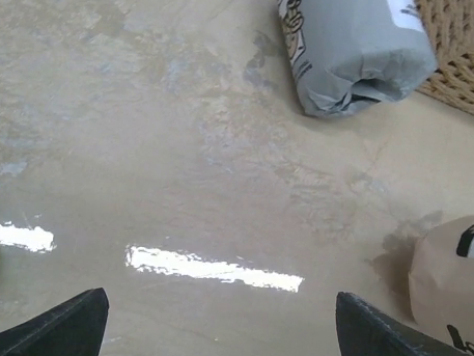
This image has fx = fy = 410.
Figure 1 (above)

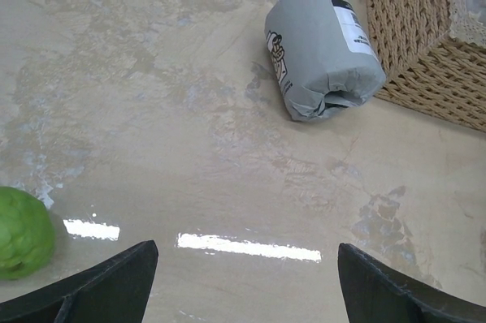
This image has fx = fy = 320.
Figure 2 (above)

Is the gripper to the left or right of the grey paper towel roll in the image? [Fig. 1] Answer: left
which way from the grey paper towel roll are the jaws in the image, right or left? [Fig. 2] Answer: left
